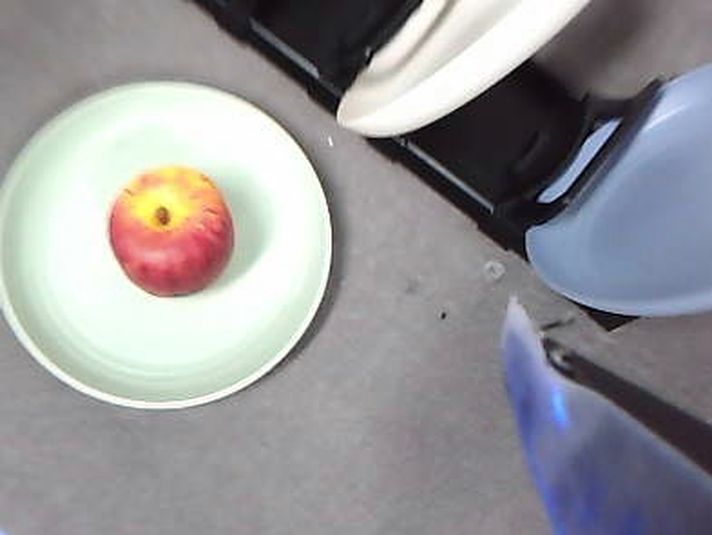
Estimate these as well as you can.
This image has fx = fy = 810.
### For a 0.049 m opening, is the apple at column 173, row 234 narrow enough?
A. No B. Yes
A.

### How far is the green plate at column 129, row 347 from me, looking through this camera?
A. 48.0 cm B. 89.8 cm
A.

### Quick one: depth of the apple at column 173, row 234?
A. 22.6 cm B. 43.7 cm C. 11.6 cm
B.

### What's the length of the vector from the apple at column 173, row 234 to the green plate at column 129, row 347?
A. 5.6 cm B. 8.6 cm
B.

